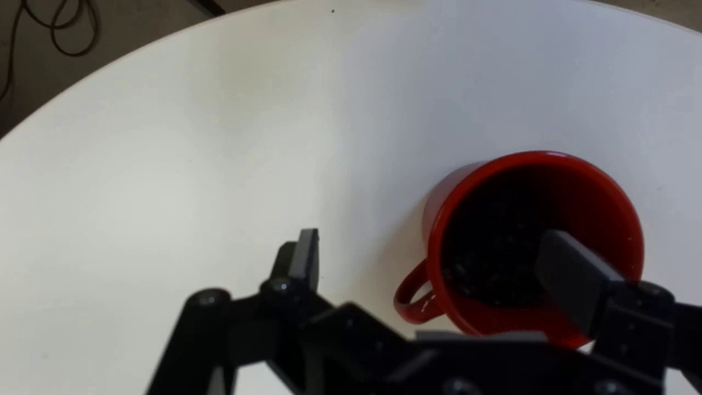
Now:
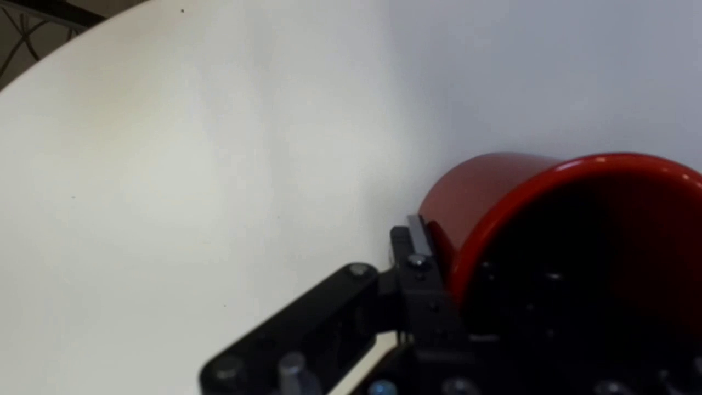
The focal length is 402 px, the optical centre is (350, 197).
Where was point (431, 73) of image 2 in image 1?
[539, 102]
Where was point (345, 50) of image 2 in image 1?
[471, 72]
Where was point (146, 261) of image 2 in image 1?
[250, 229]
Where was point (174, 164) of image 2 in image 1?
[296, 144]
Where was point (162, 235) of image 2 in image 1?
[271, 207]
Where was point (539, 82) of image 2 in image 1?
[622, 122]
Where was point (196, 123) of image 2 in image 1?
[325, 112]
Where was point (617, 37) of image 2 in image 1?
[685, 98]
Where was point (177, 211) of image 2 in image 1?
[291, 187]
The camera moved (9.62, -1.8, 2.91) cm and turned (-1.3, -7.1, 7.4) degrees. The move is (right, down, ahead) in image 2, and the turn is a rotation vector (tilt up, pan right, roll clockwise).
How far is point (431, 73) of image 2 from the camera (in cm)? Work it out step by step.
Match in image 1: (539, 102)
Lens distortion: small
Without the rotation = (539, 102) rotated by (1.3, 7.1, -7.4) degrees = (589, 57)
Disparity in x = 589 − 431 = 158 px
Pixels from centre = 589 − 350 = 239 px
Depth = (focal length × move right − pixels from centre × move ahead) ÷ disparity = (402 × 9.62 − 239 × 2.91) ÷ 158 = (3867.24 − 695.49) ÷ 158 = 3171.75 ÷ 158 = 20.1 cm
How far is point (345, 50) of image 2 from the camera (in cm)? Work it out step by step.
Match in image 1: (471, 72)
Lens distortion: small
Without the rotation = (471, 72) rotated by (1.3, 7.1, -7.4) degrees = (510, 37)
Disparity in x = 510 − 345 = 165 px
Pixels from centre = 510 − 350 = 160 px
Depth = (focal length × move right − pixels from centre × move ahead) ÷ disparity = (402 × 9.62 − 160 × 2.91) ÷ 165 = (3867.24 − 465.6) ÷ 165 = 3401.64 ÷ 165 = 20.6 cm
